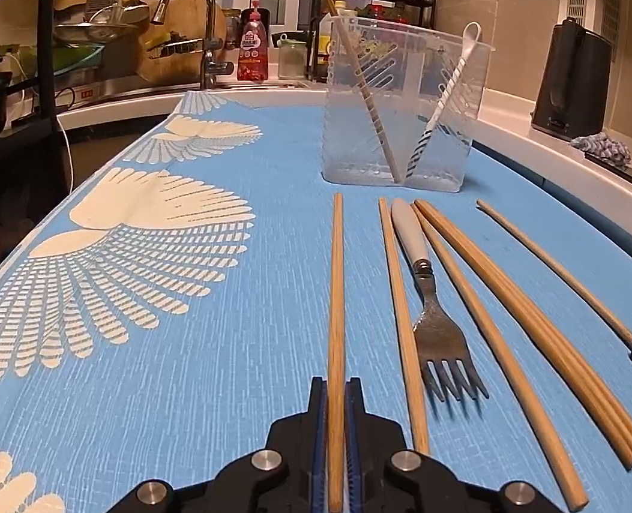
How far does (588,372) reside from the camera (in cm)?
12.6

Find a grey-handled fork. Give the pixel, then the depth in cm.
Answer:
(436, 320), 16.2 cm

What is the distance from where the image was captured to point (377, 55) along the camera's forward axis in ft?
0.942

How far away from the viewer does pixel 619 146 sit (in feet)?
1.564

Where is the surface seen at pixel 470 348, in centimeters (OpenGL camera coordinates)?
(6.7, -3.9, -14.8)

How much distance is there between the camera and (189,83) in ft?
3.594

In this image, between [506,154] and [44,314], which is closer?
[44,314]

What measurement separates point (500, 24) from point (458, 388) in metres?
1.003

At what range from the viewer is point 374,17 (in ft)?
3.265

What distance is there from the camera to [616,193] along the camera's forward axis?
0.276 meters

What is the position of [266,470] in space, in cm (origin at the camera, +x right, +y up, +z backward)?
(-1.1, -4.6, -7.0)

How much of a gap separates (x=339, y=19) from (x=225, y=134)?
0.268 metres

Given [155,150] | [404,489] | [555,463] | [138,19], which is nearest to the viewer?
[404,489]

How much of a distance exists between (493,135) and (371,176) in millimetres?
283

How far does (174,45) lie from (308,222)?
996 mm

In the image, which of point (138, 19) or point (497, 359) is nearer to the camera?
point (497, 359)

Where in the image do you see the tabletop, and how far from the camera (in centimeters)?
(227, 398), 12.3 centimeters

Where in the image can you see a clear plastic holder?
[406, 104]

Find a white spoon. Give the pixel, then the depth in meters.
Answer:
[448, 92], 0.307 meters

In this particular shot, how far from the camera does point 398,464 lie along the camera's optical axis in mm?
71

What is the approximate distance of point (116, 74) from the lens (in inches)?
42.05
